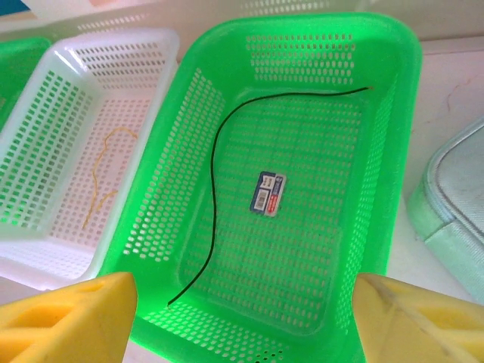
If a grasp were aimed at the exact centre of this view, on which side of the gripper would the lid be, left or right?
Right
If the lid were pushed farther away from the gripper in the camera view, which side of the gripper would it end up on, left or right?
Right
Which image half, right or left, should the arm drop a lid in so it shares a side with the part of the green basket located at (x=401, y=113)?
Right
